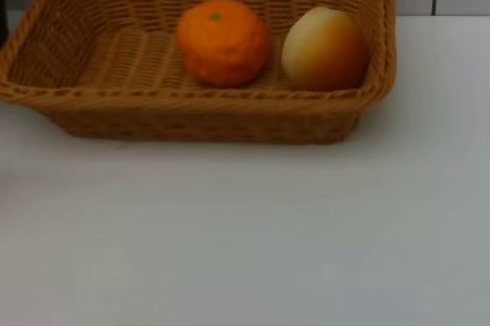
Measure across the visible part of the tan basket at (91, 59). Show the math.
Physical span: about 29.8 cm
Opposite edges: (4, 46), (394, 54)
Span in pixels = sqrt((394 - 4)^2 + (54 - 46)^2) = 390 px
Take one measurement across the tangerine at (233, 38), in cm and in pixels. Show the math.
Physical span: about 7.2 cm
Opposite edges: (184, 58), (266, 26)
Span in pixels = sqrt((266 - 184)^2 + (58 - 26)^2) = 88 px
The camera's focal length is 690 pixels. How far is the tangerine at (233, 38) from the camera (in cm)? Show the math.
Distance = focal length * physical span / span in pixels = 690 * 7.2 / 88 = 56.5 cm
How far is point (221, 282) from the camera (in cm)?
46.5
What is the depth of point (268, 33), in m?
0.589
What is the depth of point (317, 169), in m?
0.540
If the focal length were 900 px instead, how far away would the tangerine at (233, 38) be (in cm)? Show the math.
Distance = focal length * physical span / span in pixels = 900 * 7.2 / 88 = 73.6 cm
